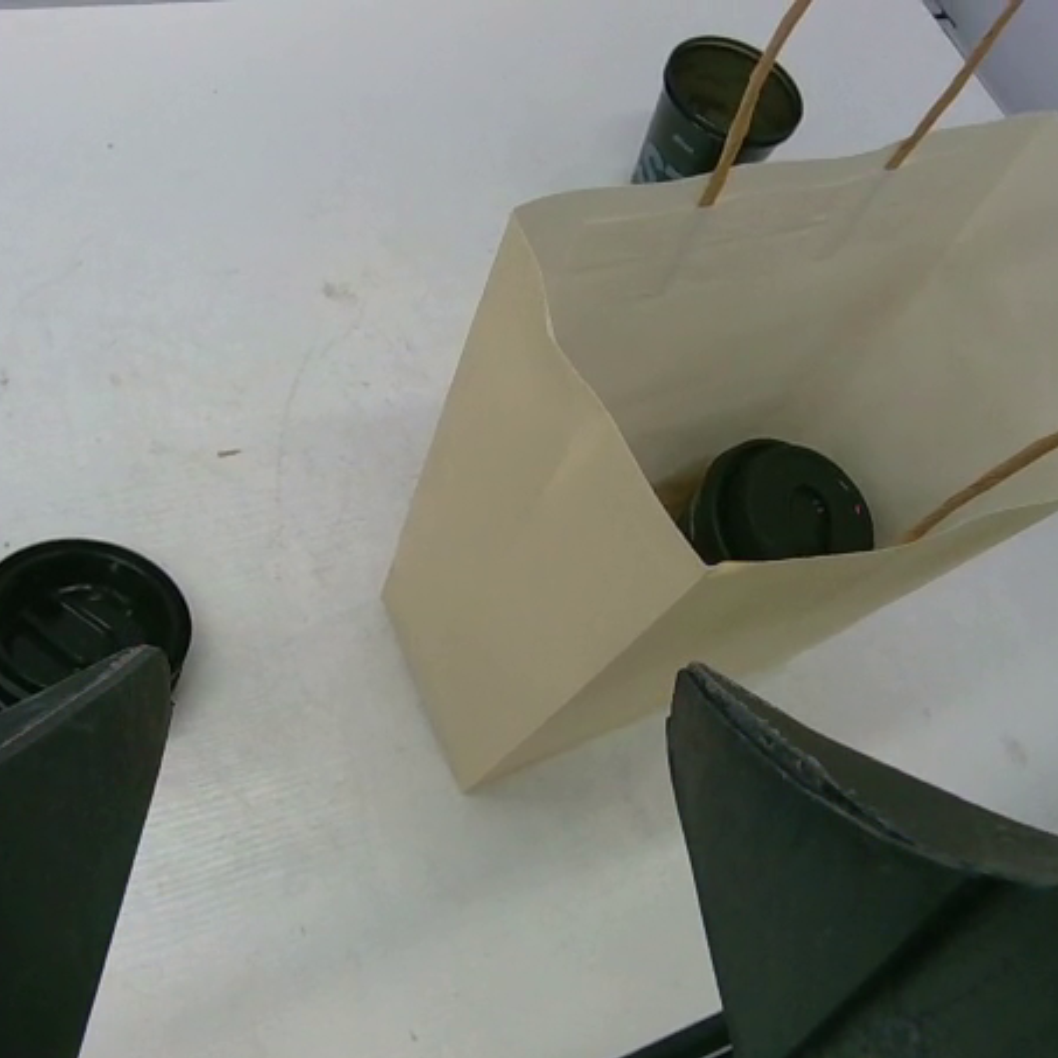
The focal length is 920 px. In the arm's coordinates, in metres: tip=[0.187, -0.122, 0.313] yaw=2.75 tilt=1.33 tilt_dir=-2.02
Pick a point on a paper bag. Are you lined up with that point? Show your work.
Paper bag: at (909, 321)
Going straight down, the gripper lands at: (298, 885)
Error right in the picture: about 0.217 m
Error up in the picture: about 0.203 m
Picture right, in the arm's axes = (cos(yaw), sin(yaw)) = (cos(2.75), sin(2.75)) = (-0.924, 0.382)
Picture up, in the arm's axes = (-sin(yaw), cos(yaw)) = (-0.382, -0.924)
Move = error right * picture right + error up * picture up = 0.217 * (-0.924, 0.382) + 0.203 * (-0.382, -0.924) = (-0.278, -0.105) m
Goal = tip + move = (0.187, -0.122) + (-0.278, -0.105) = (-0.091, -0.227) m
Distance to move = sqrt((-0.278)^2 + (-0.105)^2) = 0.297 m
Lined up (within 0.02 m)? 0.297 >= 0.02, so no
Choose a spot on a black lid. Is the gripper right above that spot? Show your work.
Black lid: at (59, 606)
Going straight down, the gripper lands at: (298, 885)
Error right in the picture: about -0.118 m
Error up in the picture: about 0.113 m
Picture right, in the arm's axes = (cos(yaw), sin(yaw)) = (cos(2.75), sin(2.75)) = (-0.924, 0.382)
Picture up, in the arm's axes = (-sin(yaw), cos(yaw)) = (-0.382, -0.924)
Move = error right * picture right + error up * picture up = -0.118 * (-0.924, 0.382) + 0.113 * (-0.382, -0.924) = (0.066, -0.149) m
Goal = tip + move = (0.187, -0.122) + (0.066, -0.149) = (0.253, -0.271) m
Distance to move = sqrt(0.066^2 + (-0.149)^2) = 0.163 m
Lined up (within 0.02 m)? 0.163 >= 0.02, so no
